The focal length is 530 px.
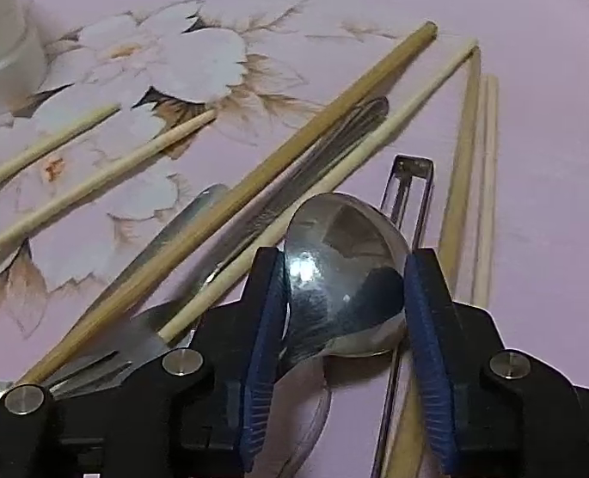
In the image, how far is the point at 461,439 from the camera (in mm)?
72

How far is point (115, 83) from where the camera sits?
21.4cm

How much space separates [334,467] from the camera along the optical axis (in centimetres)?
12.7

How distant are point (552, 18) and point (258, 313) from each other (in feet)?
0.77

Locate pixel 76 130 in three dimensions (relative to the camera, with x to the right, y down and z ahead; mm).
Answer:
(-89, -40, 198)

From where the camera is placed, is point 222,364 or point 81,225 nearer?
point 222,364

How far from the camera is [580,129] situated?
0.626 ft

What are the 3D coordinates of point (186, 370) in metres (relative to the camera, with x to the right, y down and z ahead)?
(-0.018, 0.022, 0.085)

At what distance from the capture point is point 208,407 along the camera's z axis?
0.264 ft

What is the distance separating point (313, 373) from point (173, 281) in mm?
53

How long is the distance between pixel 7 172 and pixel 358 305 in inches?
5.75

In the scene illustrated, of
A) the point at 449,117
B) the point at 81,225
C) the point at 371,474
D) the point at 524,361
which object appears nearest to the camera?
the point at 524,361

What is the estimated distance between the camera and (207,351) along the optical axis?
93 millimetres

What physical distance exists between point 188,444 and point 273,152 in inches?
5.37

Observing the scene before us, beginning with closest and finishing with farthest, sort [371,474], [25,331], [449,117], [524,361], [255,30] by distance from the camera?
1. [524,361]
2. [371,474]
3. [25,331]
4. [449,117]
5. [255,30]

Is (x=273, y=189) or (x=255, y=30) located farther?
(x=255, y=30)

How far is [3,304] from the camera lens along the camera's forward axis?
157 millimetres

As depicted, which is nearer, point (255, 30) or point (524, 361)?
point (524, 361)

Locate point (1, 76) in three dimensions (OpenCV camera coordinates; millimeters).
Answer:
(-132, -64, 201)

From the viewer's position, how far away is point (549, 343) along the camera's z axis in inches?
5.56

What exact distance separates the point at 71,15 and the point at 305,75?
0.466 feet

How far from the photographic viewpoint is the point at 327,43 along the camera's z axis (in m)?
0.23

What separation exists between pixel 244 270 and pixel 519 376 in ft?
0.33
